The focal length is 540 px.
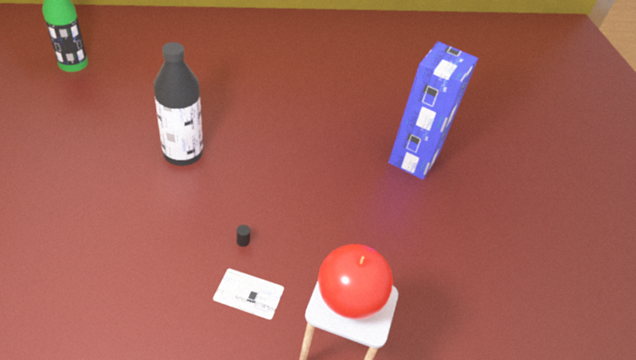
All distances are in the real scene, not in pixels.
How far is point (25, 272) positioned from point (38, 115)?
0.32m

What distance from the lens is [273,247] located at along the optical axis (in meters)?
0.82

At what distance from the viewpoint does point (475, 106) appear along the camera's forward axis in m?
1.10

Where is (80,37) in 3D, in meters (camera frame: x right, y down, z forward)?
(-0.438, -0.262, 1.001)

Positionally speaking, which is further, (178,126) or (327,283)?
(178,126)

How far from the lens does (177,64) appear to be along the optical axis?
77.9cm

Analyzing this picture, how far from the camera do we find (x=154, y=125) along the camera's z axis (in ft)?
3.15

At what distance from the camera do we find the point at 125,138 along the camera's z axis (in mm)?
932

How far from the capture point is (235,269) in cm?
78.7

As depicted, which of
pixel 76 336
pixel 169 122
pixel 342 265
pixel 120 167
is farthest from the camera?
pixel 120 167

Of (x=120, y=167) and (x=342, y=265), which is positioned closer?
(x=342, y=265)

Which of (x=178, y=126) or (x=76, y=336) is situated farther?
(x=178, y=126)

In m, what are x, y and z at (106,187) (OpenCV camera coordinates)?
(-0.334, 0.012, 0.857)

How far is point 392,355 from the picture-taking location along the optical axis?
2.390ft

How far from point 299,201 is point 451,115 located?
281mm

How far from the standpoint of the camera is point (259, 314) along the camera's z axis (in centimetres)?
74.4

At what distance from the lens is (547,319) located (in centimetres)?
79.3

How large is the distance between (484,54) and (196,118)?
2.338 ft

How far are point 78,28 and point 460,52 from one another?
0.68 meters

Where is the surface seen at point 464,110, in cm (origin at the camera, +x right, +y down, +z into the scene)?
(29.5, -14.0, 109.1)

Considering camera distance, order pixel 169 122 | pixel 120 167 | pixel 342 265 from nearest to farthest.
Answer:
1. pixel 342 265
2. pixel 169 122
3. pixel 120 167

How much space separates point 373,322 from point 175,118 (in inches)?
17.13

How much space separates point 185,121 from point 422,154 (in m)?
0.39
